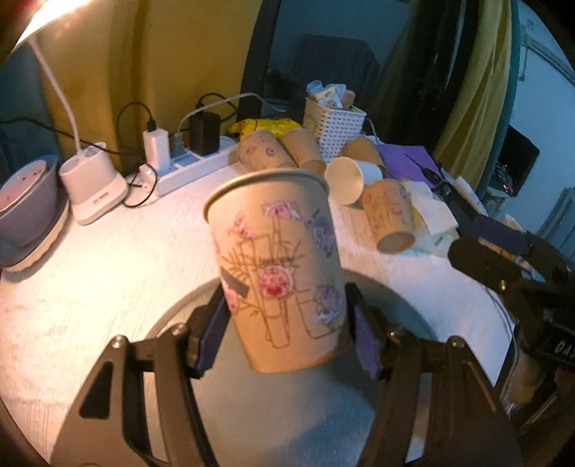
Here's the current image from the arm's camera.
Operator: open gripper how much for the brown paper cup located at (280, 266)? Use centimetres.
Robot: The brown paper cup located at (280, 266): about 5.5 cm.
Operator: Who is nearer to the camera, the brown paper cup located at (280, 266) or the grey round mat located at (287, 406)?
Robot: The brown paper cup, it seems.
